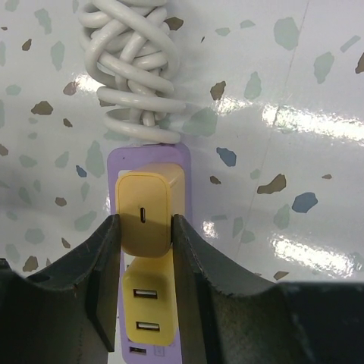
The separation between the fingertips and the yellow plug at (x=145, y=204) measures 12 mm.
